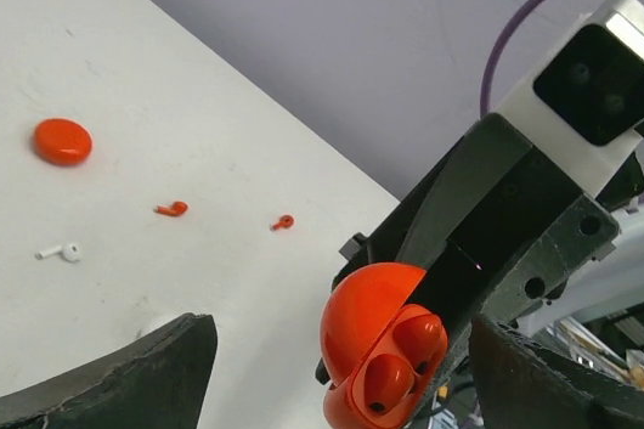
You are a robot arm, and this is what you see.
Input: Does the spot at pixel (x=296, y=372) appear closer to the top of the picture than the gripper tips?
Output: No.
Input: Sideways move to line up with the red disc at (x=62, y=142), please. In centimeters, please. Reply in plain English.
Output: Relative to the jaws, the side-to-side position of the red disc at (x=62, y=142) is 25.9 cm left.
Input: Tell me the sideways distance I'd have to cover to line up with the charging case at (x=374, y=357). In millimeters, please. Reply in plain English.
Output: The side offset from the fingertips to the charging case at (x=374, y=357) works out to 10 mm right.
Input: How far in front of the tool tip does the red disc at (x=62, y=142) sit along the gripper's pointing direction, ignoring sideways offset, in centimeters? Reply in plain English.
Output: Along the tool axis, the red disc at (x=62, y=142) sits beyond the tool tip by 28.1 cm.
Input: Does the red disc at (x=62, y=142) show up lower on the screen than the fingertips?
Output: No.
